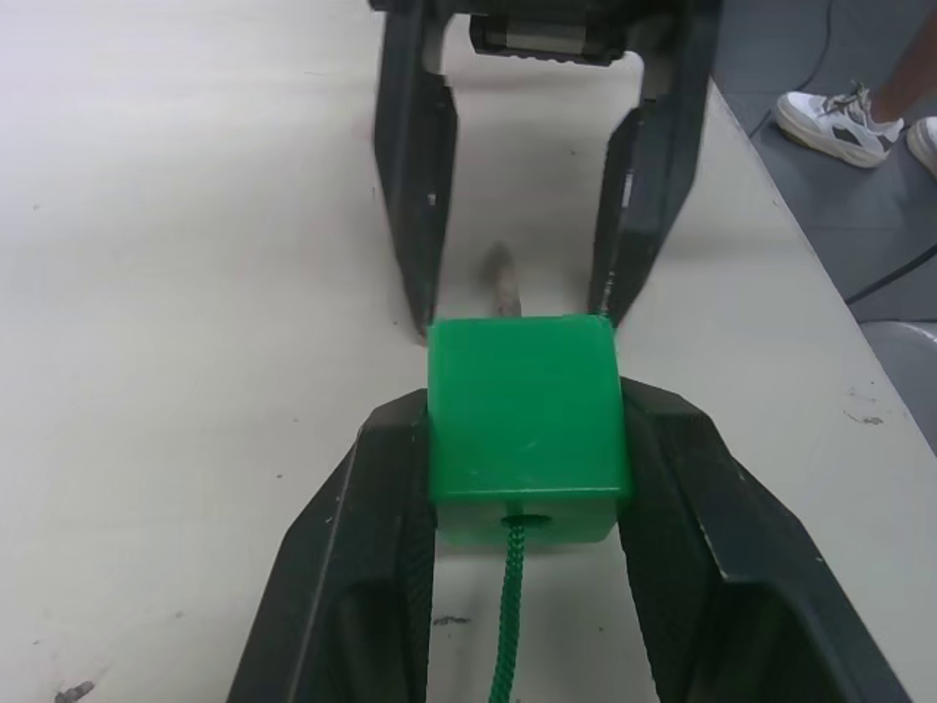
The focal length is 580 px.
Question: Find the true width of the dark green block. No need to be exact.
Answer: 1 in

